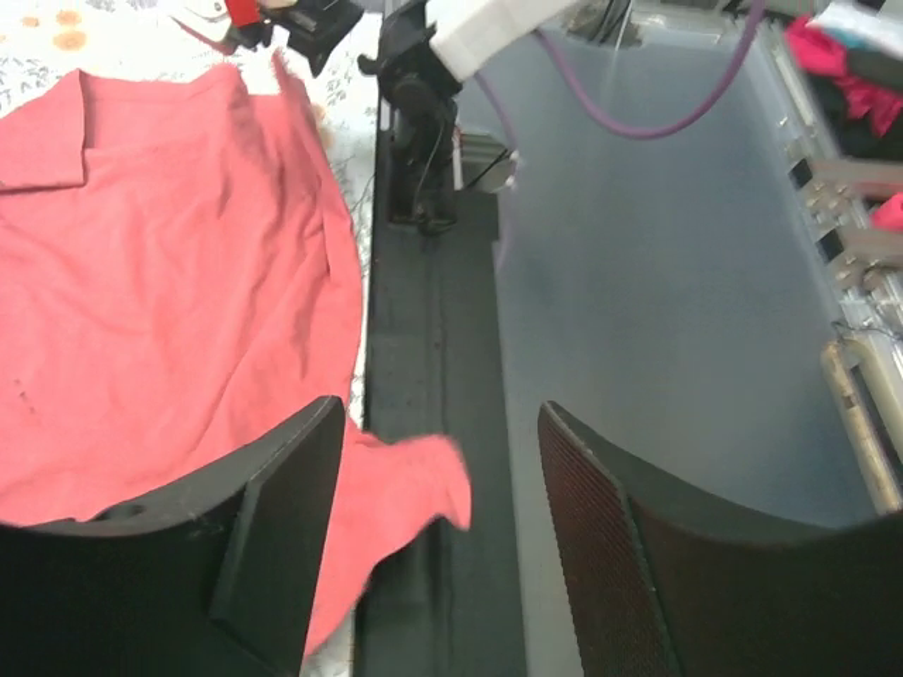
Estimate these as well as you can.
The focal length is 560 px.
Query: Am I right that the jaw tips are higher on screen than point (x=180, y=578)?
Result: Yes.
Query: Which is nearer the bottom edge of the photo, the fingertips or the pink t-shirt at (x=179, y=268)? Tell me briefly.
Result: The fingertips are nearer the bottom of the photo than the pink t-shirt at (x=179, y=268).
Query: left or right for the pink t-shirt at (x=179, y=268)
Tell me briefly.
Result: Left, I think.
